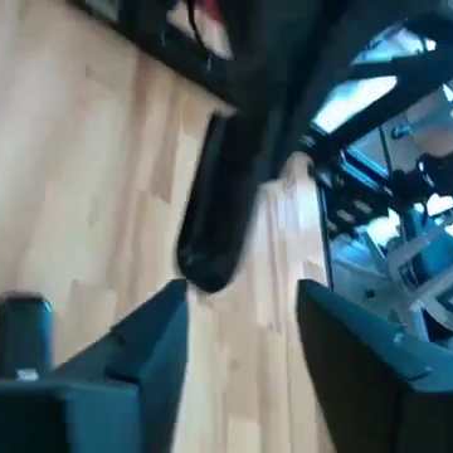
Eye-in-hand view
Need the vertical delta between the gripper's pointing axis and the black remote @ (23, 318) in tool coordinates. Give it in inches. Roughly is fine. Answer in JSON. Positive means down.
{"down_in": 5}
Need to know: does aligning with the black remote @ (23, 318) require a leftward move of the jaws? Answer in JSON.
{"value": true}
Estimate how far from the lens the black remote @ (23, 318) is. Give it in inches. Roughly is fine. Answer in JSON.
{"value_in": 12}
